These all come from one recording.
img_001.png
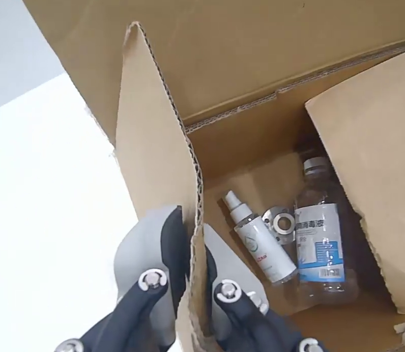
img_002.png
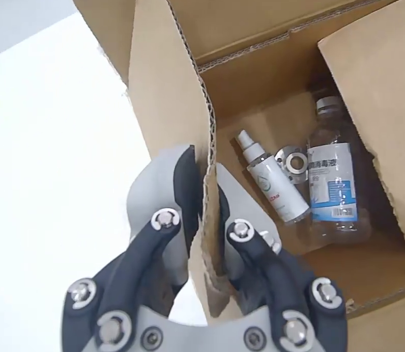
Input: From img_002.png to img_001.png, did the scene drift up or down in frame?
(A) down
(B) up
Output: A
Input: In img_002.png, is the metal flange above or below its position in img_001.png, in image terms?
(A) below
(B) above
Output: B
